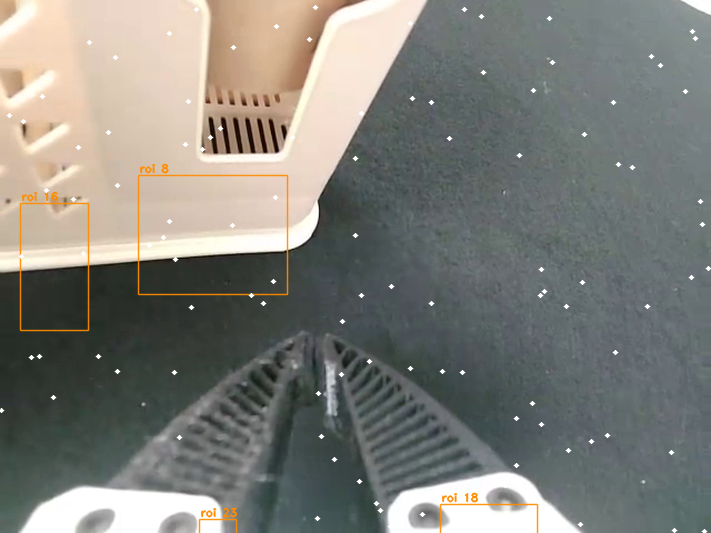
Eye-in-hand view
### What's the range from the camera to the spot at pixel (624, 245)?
22.5 centimeters

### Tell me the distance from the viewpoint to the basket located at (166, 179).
13.2 centimeters

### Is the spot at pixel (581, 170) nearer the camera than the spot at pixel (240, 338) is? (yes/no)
No

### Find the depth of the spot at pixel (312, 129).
12.8 centimeters

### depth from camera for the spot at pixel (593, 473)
18.5 centimeters

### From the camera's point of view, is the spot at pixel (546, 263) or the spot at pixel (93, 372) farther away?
The spot at pixel (546, 263)

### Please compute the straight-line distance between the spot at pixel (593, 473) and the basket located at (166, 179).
17.8 centimeters

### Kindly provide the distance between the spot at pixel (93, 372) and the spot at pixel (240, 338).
4.3 centimeters

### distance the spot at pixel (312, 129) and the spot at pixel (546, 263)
12.7 centimeters

